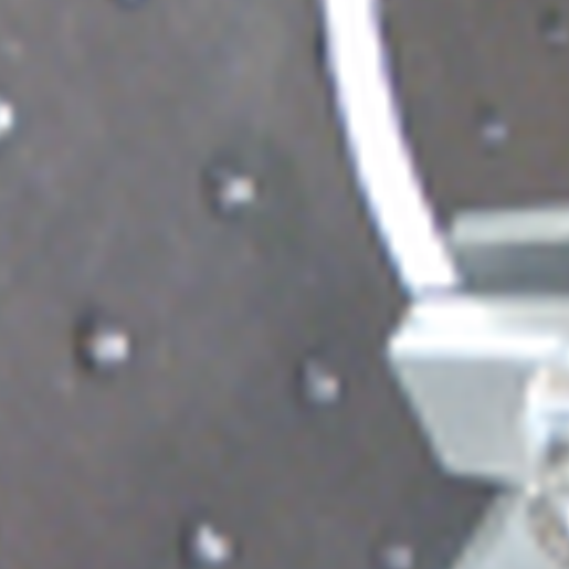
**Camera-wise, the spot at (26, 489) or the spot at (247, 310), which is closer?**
Closer: the spot at (26, 489)

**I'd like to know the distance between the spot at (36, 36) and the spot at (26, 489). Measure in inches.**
Best guess: 1.5 inches.

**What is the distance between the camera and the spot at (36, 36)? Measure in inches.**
Somewhere near 4.9 inches.

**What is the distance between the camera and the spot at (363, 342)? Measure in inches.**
About 6.1 inches from the camera.

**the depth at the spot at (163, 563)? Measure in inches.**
5.2 inches from the camera.

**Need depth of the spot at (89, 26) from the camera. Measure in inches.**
Around 5.1 inches.

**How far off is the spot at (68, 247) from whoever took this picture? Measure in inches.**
The camera is 4.9 inches from the spot at (68, 247).

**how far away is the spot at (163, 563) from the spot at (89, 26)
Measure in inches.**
Just about 1.9 inches.

